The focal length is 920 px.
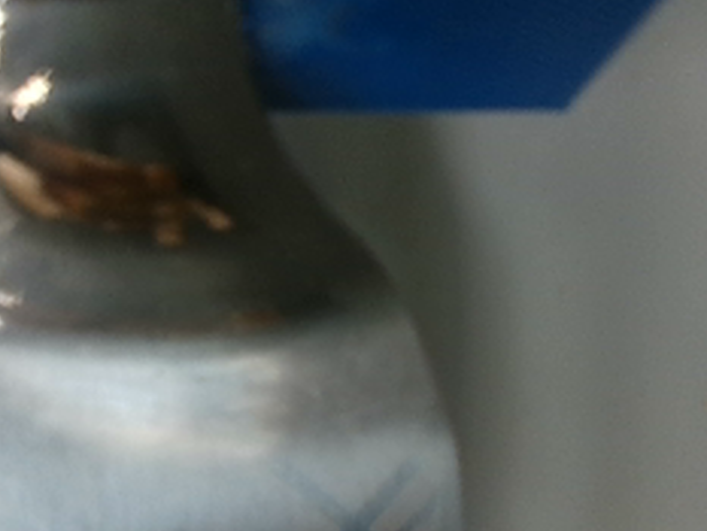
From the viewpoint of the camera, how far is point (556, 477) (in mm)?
117

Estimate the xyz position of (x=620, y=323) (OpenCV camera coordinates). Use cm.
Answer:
(3.2, 0.7, 11.2)

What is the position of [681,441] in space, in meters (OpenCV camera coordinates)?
(0.041, 0.022, 0.118)

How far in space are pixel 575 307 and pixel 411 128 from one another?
0.029 meters

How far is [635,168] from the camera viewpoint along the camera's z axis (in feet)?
0.348

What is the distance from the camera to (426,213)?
0.344ft

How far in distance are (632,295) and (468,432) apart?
0.084ft

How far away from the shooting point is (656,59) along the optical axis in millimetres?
103

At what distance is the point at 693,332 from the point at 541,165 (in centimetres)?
2.9

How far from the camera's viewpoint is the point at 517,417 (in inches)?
4.48

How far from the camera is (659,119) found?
0.105 m

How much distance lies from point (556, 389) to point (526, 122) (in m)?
0.033

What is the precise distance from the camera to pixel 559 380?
0.370 feet

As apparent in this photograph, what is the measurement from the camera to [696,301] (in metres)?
0.112

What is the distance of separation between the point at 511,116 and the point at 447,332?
0.085 ft

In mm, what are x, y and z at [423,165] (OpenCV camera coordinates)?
(8, -11, 103)

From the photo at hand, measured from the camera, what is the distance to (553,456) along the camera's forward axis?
0.116 meters
